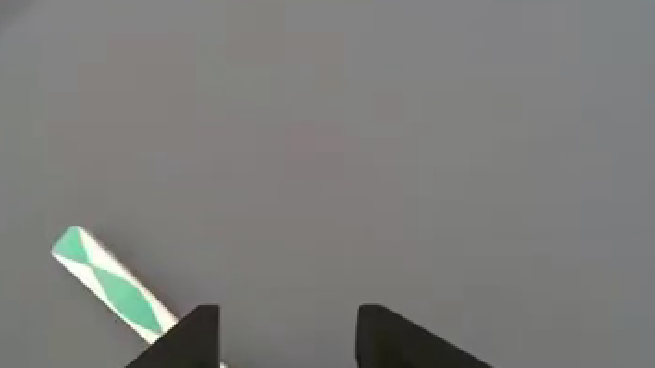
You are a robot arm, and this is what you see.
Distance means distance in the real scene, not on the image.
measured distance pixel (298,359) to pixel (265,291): 0.02 m
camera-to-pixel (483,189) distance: 0.16 m
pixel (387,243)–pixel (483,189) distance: 0.03 m
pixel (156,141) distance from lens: 0.17 m
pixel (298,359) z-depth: 0.15 m
